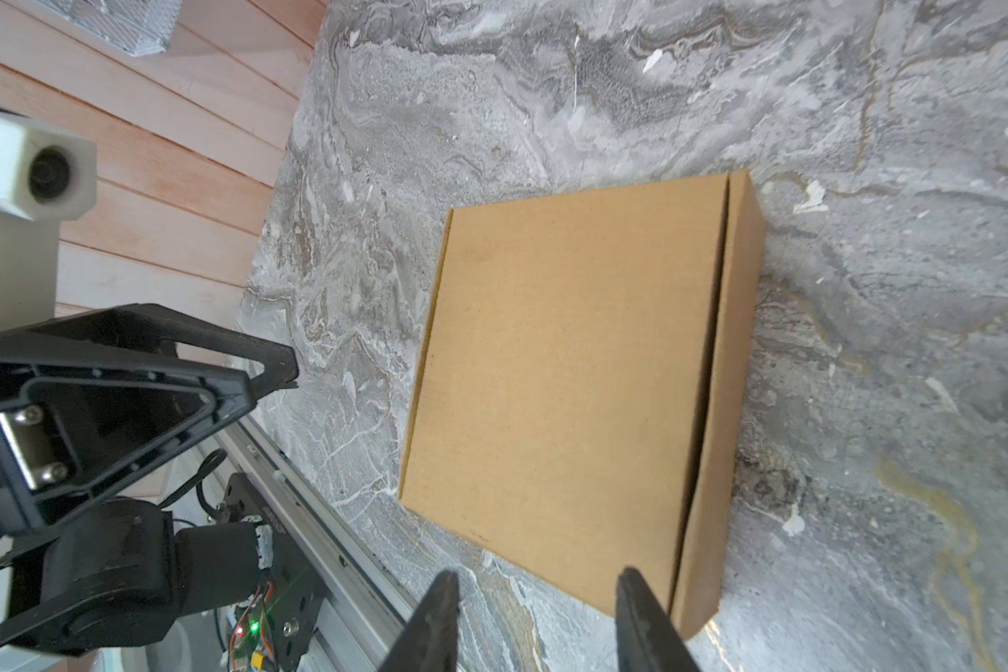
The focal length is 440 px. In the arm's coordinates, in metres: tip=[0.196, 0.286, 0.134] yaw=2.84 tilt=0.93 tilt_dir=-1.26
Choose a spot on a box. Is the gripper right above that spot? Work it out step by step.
Box: at (567, 456)
Spot straight below the gripper: (653, 544)
Gap right in the image ≈ -0.034 m
Gap up in the image ≈ 0.027 m
Image right, in the arm's axes = (cos(yaw), sin(yaw)) = (cos(2.84), sin(2.84)) = (-0.955, 0.297)
Image up, in the arm's axes = (-sin(yaw), cos(yaw)) = (-0.297, -0.955)
Move = gap right × image right + gap up × image up = -0.034 × (-0.955, 0.297) + 0.027 × (-0.297, -0.955) = (0.024, -0.036) m
Target = tip + move = (0.196, 0.286) + (0.024, -0.036) = (0.220, 0.250) m
Length of the move = √(0.024² + (-0.036)²) = 0.043 m
Lined up (within 0.02 m)? 0.043 ≥ 0.02, so no
